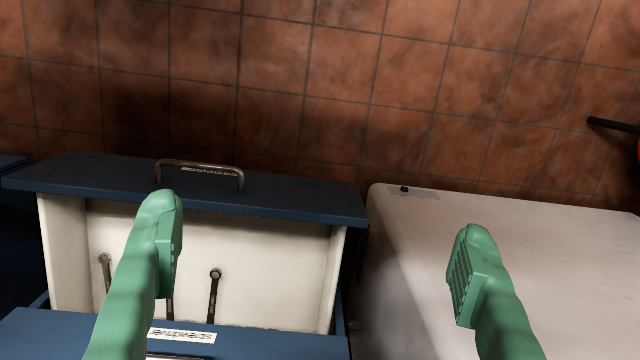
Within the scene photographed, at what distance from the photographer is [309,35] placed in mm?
1057

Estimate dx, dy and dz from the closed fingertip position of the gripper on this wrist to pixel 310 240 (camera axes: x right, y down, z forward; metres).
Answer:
(-0.017, 0.082, 0.488)

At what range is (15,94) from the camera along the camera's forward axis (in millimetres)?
1093

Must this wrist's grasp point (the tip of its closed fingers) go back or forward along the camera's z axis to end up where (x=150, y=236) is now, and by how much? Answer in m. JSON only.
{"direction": "back", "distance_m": 0.043}

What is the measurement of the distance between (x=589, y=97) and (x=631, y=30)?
0.206m

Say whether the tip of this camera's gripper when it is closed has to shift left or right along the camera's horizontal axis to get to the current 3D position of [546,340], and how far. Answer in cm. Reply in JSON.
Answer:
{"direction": "right", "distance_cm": 33.9}

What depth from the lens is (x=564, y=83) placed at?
1117 millimetres

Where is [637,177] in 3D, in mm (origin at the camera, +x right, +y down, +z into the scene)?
(1054, -8, 1223)

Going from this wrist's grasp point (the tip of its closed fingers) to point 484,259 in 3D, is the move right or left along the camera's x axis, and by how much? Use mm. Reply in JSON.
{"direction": "right", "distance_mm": 67}

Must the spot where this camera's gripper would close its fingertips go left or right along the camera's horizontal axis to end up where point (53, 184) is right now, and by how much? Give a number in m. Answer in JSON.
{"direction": "left", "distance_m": 0.354}

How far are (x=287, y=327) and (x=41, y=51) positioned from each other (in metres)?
1.040

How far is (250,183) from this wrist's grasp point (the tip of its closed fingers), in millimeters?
426

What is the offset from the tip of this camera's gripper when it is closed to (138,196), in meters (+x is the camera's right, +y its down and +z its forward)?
(-0.245, -0.005, 0.322)

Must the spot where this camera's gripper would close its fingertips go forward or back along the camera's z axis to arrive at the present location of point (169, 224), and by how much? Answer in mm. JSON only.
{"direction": "back", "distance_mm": 34}

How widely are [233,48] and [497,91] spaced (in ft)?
2.622

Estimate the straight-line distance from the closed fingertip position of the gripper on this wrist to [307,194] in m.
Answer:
0.399

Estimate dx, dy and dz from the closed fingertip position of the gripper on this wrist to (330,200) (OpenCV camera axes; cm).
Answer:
(1.6, 0.4, 38.8)

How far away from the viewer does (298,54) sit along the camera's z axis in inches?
42.25

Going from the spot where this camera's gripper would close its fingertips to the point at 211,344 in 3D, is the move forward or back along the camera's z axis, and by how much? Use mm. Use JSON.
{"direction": "forward", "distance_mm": 350}

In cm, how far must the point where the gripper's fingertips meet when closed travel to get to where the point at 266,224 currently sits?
48.8
